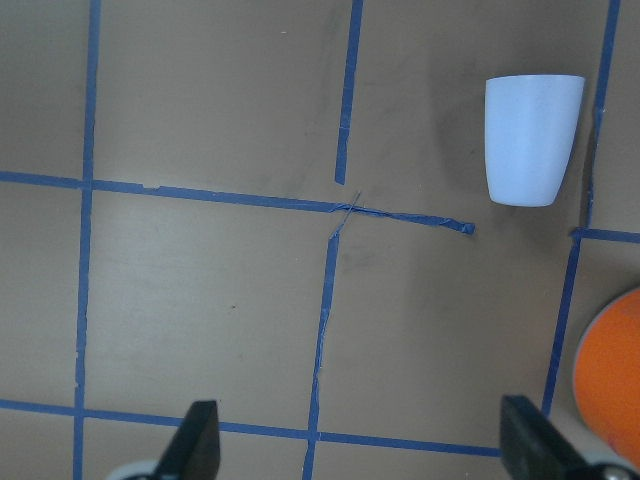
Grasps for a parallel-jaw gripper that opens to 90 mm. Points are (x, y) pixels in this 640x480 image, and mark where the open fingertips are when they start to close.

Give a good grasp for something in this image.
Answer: [[476, 142], [576, 146]]

